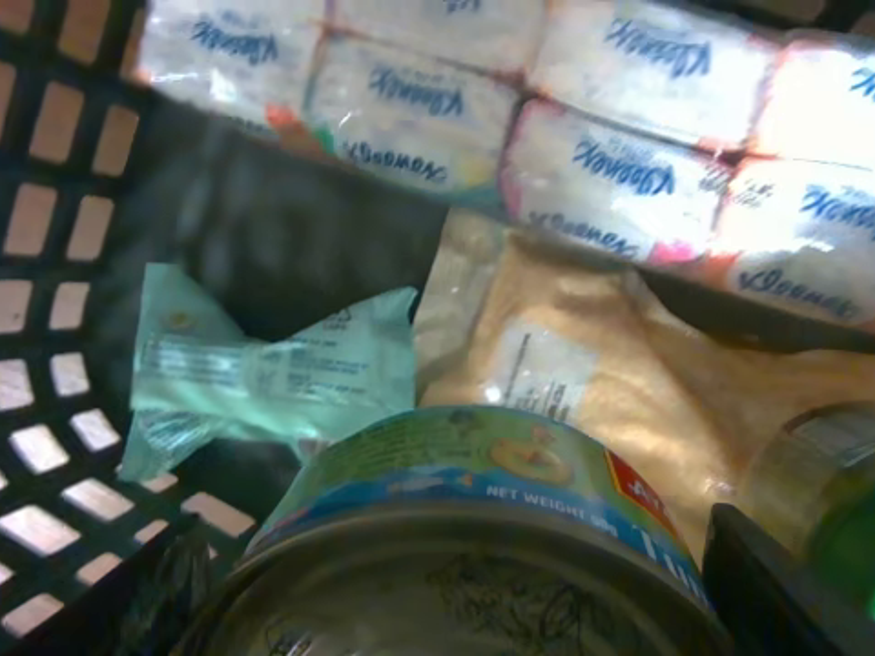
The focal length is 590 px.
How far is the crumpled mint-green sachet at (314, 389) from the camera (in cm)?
20.2
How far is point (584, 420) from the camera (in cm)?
19.5
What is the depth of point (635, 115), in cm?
14.2
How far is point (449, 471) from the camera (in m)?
0.071
